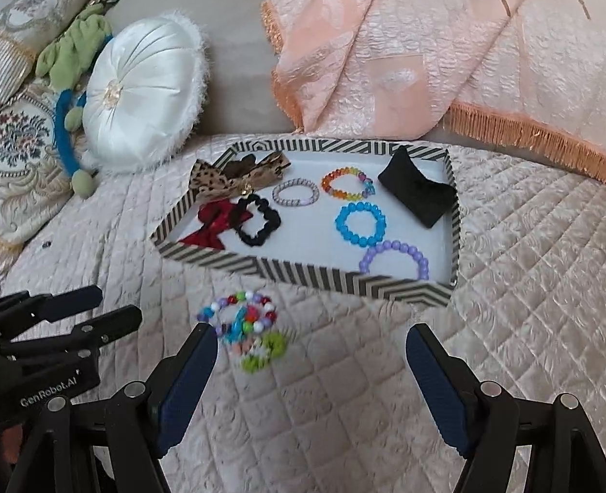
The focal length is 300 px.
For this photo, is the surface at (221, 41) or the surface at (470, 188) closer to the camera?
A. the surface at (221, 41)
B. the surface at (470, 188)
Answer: B
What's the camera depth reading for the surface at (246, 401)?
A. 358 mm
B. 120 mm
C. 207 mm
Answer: C
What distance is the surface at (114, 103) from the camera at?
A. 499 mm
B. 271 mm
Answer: A
